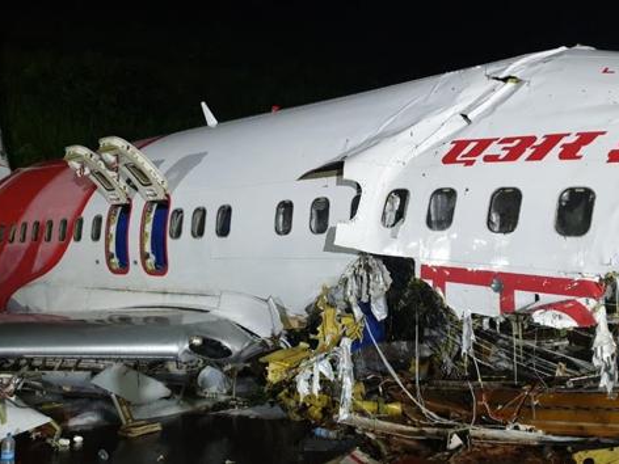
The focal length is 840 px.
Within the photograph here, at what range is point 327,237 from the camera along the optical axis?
844 centimetres

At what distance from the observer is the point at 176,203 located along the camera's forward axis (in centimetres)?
1069

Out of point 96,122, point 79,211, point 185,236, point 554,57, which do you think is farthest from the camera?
point 96,122

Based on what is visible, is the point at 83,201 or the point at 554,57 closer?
the point at 554,57

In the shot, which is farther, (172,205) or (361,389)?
(172,205)

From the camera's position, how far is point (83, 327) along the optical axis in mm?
9357

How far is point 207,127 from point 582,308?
25.0 ft

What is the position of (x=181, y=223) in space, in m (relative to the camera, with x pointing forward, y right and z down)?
(10.50, -1.57, -0.11)

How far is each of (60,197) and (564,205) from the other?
9564mm

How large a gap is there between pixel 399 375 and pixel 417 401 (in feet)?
2.62

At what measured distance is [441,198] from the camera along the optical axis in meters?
7.00

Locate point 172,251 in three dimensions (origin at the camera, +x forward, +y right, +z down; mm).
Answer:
(10500, -1687, 234)

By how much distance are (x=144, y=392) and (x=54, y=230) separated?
14.2 feet

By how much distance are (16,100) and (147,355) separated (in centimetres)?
2557

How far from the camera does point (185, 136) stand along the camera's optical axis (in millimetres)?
12359

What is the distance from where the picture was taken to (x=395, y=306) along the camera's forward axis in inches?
333

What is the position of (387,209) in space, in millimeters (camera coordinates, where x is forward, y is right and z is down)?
(7300, 677, -199)

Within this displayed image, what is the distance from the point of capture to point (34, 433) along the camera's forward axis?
9.00 metres

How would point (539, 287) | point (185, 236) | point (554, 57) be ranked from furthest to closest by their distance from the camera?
point (185, 236) → point (554, 57) → point (539, 287)

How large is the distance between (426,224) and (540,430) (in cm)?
193

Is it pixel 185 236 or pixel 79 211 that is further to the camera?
pixel 79 211

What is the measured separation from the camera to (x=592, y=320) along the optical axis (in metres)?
5.85

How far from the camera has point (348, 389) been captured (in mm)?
7566
